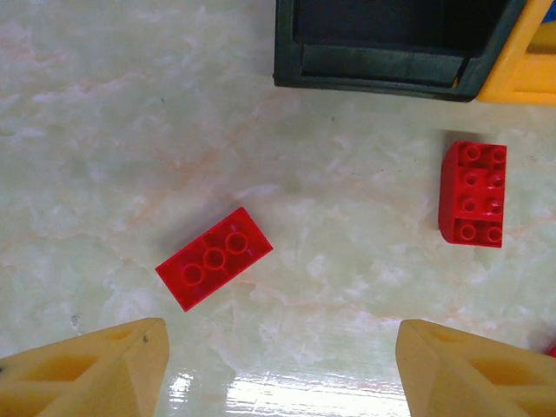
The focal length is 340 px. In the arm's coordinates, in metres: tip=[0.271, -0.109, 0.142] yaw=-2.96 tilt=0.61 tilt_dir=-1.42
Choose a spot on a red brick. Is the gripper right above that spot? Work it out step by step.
Red brick: pixel (215, 257)
Going straight down, the gripper lands at: (277, 274)
Gap right in the picture ≈ -0.039 m
Gap up in the picture ≈ 0.011 m
Picture right, in the arm's axes = (cos(yaw), sin(yaw)) = (cos(-2.96), sin(-2.96)) = (-0.984, -0.181)
Picture up, in the arm's axes = (-sin(yaw), cos(yaw)) = (0.181, -0.984)
Move = gap right × picture right + gap up × picture up = -0.039 × (-0.984, -0.181) + 0.011 × (0.181, -0.984) = (0.040, -0.004) m
Goal = tip + move = (0.271, -0.109) + (0.040, -0.004) = (0.311, -0.113) m
Length of the move = √(0.040² + (-0.004)²) = 0.040 m
Lined up (within 0.02 m)? 0.040 ≥ 0.02, so no
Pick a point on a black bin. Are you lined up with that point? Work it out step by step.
Black bin: pixel (382, 44)
Going straight down, the gripper lands at: (277, 274)
Gap right in the picture ≈ 0.054 m
Gap up in the picture ≈ 0.130 m
Picture right, in the arm's axes = (cos(yaw), sin(yaw)) = (cos(-2.96), sin(-2.96)) = (-0.984, -0.181)
Picture up, in the arm's axes = (-sin(yaw), cos(yaw)) = (0.181, -0.984)
Move = gap right × picture right + gap up × picture up = 0.054 × (-0.984, -0.181) + 0.130 × (0.181, -0.984) = (-0.030, -0.138) m
Goal = tip + move = (0.271, -0.109) + (-0.030, -0.138) = (0.241, -0.247) m
Length of the move = √((-0.030)² + (-0.138)²) = 0.141 m
Lined up (within 0.02 m)? 0.141 ≥ 0.02, so no
